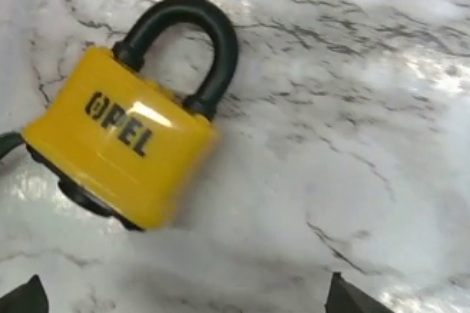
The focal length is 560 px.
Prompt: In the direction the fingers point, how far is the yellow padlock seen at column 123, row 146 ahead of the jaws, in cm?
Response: 3.5 centimeters

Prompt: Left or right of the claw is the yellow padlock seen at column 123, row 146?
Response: Left

